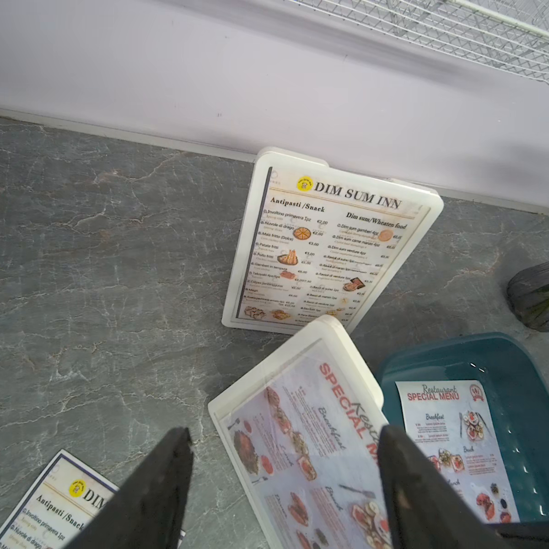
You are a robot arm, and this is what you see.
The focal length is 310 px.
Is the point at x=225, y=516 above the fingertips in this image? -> no
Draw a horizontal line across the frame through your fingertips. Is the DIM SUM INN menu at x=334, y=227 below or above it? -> above
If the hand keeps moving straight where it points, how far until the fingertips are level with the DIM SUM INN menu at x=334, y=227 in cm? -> 20.8 centimeters
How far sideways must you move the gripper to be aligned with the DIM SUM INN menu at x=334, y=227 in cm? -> 5.2 centimeters right
